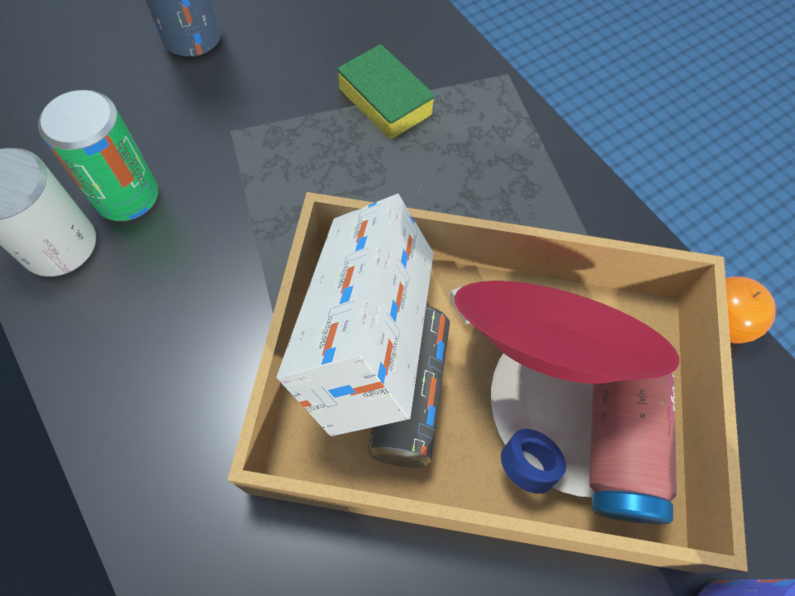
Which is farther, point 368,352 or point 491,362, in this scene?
point 491,362

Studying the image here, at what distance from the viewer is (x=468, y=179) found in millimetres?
664

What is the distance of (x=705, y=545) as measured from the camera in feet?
1.573

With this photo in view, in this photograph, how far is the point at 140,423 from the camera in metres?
0.540

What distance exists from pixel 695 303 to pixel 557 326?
14.3 centimetres

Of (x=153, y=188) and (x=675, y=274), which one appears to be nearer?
(x=675, y=274)

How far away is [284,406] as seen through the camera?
1.796ft

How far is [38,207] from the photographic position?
0.517 meters

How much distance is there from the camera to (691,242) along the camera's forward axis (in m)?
1.730

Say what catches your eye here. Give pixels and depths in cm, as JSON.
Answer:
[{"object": "can", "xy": [40, 217], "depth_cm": 52.5}, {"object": "jar", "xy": [633, 449], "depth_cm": 45.7}]

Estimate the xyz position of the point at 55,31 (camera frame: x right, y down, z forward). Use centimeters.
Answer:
(-41.3, -32.1, 73.7)

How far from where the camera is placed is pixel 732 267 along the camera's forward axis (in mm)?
1698

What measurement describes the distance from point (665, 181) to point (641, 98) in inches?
12.65

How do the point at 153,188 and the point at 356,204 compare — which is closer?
the point at 356,204

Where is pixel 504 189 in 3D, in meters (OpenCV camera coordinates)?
(0.116, -0.118, 0.660)

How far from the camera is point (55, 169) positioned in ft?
2.139

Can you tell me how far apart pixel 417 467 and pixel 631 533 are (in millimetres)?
187

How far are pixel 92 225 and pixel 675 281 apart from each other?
576 millimetres
